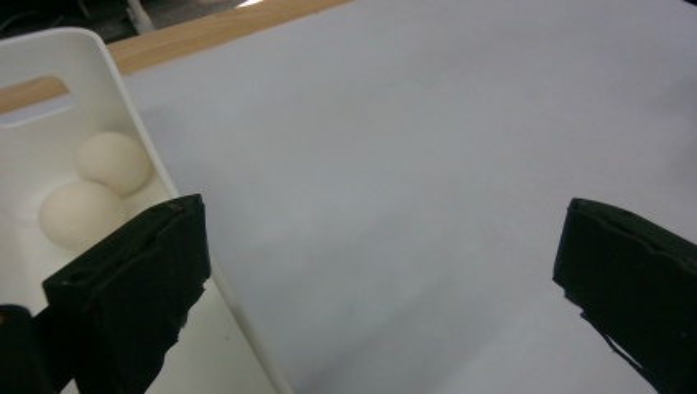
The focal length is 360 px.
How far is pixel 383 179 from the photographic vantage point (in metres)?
0.26

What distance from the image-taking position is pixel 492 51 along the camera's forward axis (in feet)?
1.20

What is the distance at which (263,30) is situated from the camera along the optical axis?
370 mm

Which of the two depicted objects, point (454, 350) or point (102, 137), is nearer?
point (454, 350)

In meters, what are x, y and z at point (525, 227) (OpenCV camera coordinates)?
(0.119, 0.020, 0.240)

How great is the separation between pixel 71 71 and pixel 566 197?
1.074ft

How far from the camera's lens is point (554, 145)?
0.29 m

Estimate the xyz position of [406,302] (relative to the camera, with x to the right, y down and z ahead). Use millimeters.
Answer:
(34, 61, 206)

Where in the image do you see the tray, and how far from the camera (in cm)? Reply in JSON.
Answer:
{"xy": [99, 56], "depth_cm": 19.3}

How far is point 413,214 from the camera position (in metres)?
0.24

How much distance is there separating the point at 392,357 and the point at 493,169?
0.522 ft

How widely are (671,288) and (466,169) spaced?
0.21m

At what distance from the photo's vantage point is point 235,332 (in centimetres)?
19.0

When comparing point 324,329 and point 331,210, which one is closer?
point 324,329

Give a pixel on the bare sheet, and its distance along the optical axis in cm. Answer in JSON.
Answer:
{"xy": [382, 263], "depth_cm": 22.0}

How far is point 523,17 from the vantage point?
0.41 meters

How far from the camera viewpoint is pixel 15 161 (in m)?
0.21

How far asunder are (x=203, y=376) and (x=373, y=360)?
0.09 m

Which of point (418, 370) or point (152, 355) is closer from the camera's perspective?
point (152, 355)

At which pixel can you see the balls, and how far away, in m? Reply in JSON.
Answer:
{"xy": [114, 163], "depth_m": 0.228}
